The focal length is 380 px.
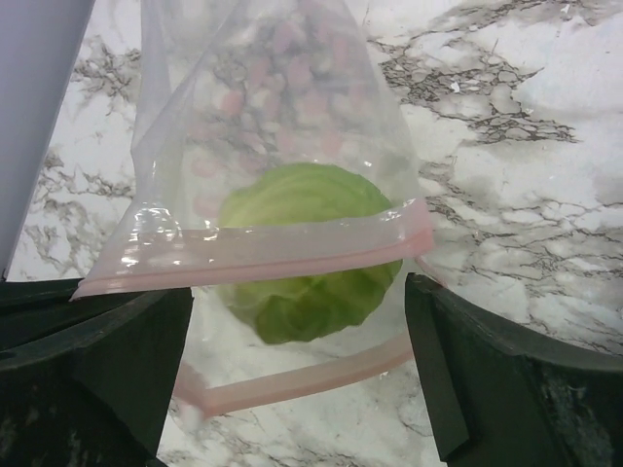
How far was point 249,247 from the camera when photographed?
0.118m

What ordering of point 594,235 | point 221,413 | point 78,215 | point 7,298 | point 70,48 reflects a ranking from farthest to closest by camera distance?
point 70,48 → point 78,215 → point 221,413 → point 594,235 → point 7,298

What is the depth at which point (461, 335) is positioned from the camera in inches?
3.73

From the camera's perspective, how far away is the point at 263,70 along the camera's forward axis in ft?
1.186

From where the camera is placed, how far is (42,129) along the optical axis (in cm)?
51.5

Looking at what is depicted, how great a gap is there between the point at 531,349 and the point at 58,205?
0.528 metres

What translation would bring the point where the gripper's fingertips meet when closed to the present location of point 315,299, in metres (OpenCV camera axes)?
(0.006, 0.007, 0.013)

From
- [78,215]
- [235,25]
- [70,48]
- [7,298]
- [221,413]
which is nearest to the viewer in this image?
[7,298]

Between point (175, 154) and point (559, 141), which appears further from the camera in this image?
point (175, 154)

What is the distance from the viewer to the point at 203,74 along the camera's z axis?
15.23 inches

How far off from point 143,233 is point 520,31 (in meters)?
0.296

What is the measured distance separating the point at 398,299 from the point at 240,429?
7.16 inches

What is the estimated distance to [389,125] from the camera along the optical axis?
30.6cm

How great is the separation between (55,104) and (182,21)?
247mm

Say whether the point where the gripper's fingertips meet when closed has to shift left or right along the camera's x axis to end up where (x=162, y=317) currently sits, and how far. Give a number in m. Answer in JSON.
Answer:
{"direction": "left", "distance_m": 0.042}

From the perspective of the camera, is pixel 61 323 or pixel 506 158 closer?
pixel 61 323

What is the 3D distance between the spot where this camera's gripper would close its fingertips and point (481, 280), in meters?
0.172

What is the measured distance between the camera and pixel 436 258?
28.1 cm

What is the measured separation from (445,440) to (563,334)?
18.5cm

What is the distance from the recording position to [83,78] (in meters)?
0.467

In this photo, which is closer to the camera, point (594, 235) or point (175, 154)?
point (594, 235)

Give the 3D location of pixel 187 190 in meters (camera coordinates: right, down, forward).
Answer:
(-0.128, -0.047, 0.385)

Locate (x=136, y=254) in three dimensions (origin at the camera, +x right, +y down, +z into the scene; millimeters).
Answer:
(-53, 5, 112)

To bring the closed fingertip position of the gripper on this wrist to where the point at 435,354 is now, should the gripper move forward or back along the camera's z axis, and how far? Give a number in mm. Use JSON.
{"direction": "back", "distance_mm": 34}

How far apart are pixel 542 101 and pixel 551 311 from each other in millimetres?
145

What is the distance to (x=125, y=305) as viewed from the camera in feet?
0.364

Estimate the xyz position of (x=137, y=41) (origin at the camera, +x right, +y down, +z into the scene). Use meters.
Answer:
(-0.204, -0.225, 0.435)
